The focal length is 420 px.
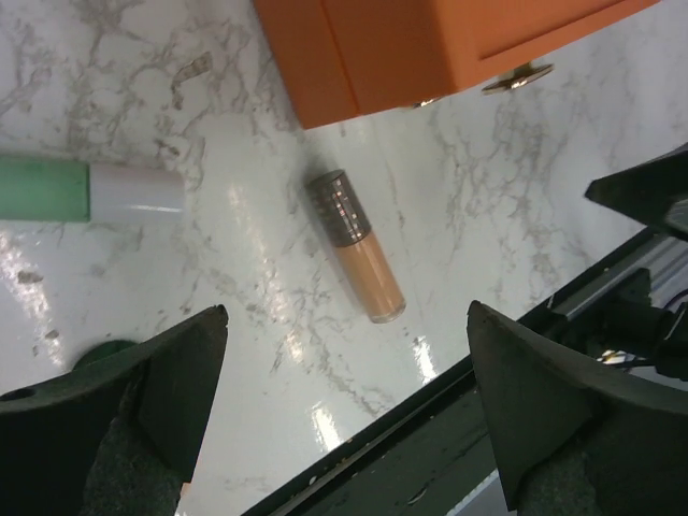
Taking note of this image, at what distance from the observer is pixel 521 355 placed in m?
0.102

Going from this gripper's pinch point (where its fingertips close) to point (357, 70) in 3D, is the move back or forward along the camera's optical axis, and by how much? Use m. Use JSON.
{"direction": "forward", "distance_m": 0.058}

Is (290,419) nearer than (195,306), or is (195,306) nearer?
(195,306)

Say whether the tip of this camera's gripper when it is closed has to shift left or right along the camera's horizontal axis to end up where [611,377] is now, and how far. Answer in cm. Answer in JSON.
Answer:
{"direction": "right", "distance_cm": 5.3}

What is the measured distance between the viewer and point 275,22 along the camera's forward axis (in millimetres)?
246

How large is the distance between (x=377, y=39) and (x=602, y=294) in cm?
46.5

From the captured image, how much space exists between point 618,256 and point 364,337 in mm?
392

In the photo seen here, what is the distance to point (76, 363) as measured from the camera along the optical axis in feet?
0.787

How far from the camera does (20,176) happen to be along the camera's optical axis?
192 millimetres

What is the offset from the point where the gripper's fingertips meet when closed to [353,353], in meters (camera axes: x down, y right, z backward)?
(0.057, 0.004, -0.191)

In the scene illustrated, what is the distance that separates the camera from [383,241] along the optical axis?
339 millimetres

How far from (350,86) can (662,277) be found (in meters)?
0.600

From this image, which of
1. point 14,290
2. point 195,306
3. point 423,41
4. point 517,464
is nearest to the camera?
point 517,464

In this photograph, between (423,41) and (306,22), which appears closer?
(423,41)

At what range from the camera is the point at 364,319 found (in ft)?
1.120

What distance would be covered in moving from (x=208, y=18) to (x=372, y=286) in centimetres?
20.0

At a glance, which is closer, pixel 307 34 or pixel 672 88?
pixel 307 34

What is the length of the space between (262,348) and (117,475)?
221 millimetres

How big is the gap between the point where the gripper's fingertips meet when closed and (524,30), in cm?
14.3

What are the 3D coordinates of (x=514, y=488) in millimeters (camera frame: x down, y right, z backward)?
(59, 42, -107)

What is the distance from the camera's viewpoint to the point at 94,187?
20.6 cm

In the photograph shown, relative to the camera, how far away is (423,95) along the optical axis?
0.180 meters

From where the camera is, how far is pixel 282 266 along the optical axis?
0.297 metres

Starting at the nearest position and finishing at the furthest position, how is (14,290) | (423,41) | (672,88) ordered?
(423,41), (14,290), (672,88)

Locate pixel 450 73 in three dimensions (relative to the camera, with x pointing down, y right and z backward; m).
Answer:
(-0.072, 0.039, -0.163)

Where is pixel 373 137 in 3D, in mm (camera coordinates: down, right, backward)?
(-93, 18, -319)

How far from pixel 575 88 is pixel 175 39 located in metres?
0.392
